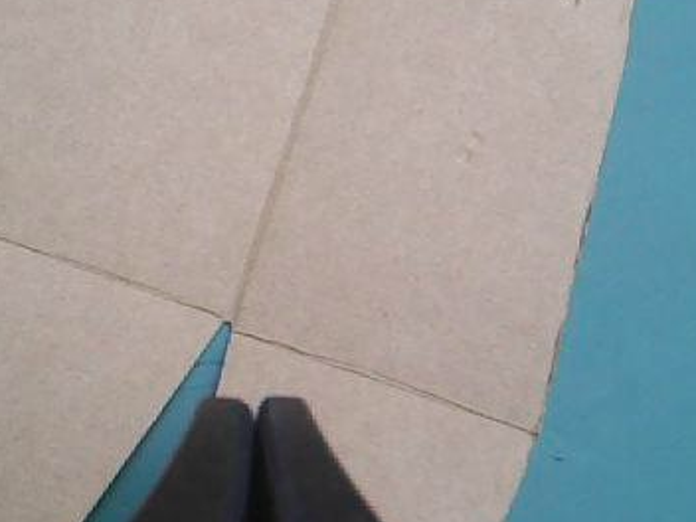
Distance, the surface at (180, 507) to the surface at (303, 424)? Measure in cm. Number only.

2.2

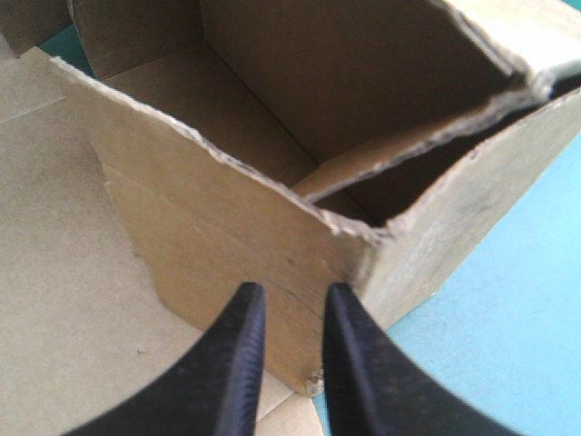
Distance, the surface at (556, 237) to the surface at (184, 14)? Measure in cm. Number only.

31.4

